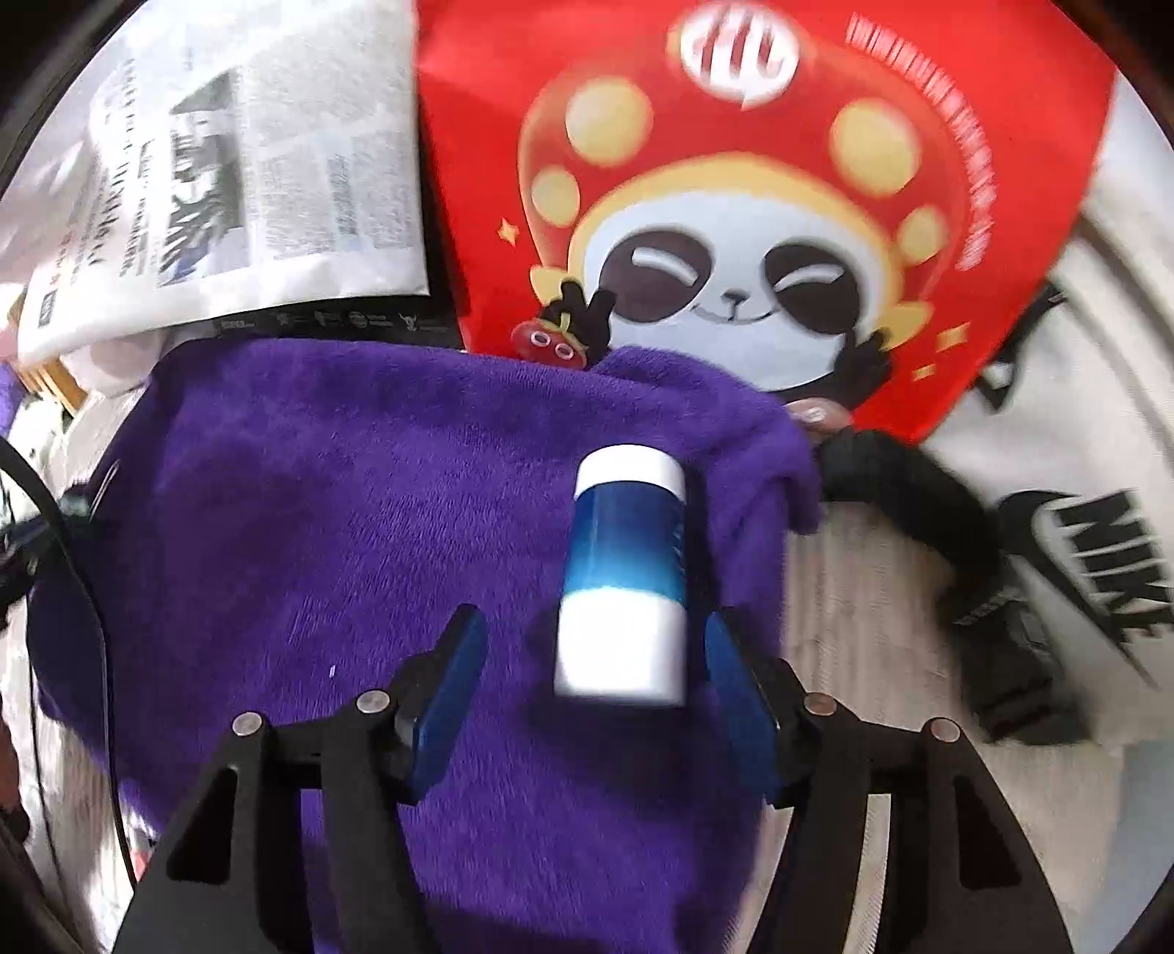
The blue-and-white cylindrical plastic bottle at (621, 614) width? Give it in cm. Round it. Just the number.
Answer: 3
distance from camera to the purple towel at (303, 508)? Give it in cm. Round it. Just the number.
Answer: 16
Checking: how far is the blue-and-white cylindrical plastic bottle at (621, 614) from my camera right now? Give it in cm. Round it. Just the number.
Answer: 11
